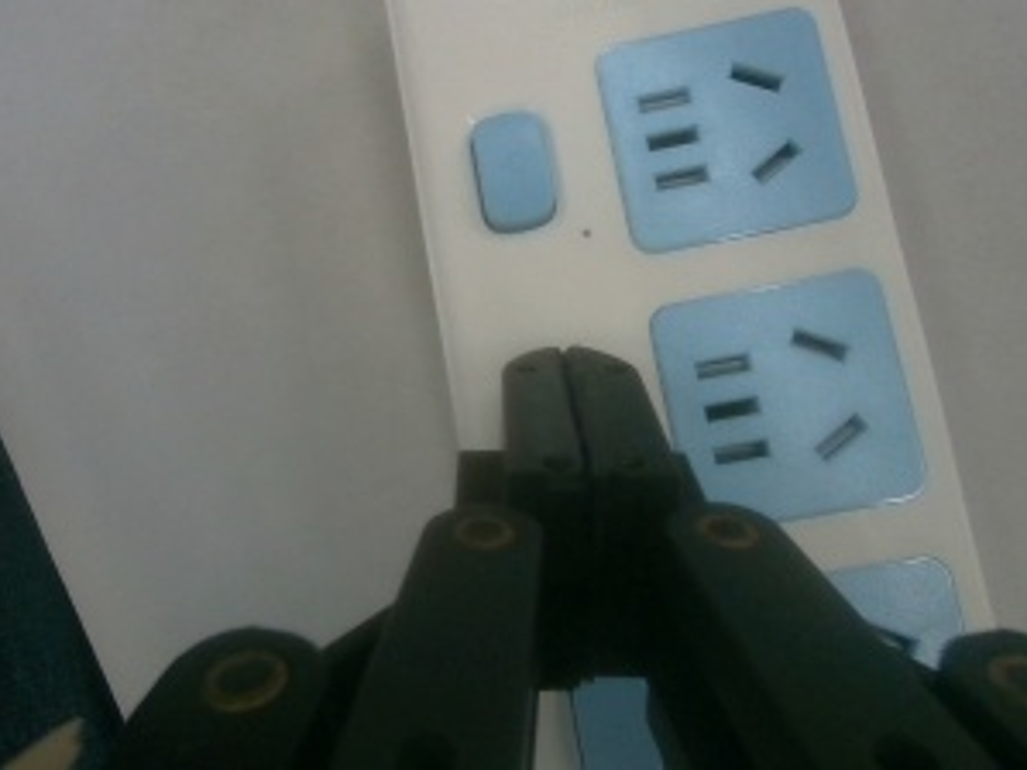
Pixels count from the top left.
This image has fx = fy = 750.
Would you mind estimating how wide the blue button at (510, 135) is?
1.2 centimeters.
